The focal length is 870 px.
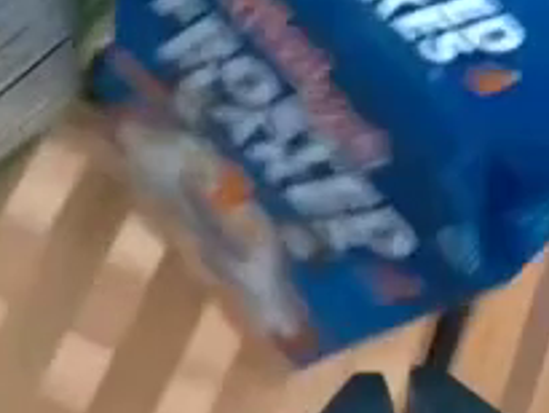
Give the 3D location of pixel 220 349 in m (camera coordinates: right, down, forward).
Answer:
(-0.013, 0.035, 0.210)

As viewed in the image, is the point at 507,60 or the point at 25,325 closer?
the point at 507,60

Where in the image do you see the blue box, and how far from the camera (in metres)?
(386, 65), 0.110 metres

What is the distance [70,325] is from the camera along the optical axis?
8.05 inches

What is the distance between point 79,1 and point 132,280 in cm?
6.8

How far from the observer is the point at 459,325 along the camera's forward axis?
22.5 cm

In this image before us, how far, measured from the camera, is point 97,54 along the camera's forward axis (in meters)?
0.20

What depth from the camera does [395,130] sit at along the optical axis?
11.6 centimetres

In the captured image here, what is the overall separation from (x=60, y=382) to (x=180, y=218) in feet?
0.15

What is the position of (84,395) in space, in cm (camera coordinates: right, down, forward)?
(-4.3, 4.4, 20.1)

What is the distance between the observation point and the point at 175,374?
0.21m

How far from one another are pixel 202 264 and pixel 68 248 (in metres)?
0.03

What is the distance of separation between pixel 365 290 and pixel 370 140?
3.9cm

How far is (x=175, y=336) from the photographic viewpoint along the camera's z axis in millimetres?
209

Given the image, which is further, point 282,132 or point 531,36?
point 282,132

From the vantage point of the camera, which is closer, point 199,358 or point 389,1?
point 389,1

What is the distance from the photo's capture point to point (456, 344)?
0.22 metres

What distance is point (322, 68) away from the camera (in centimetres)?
11.8
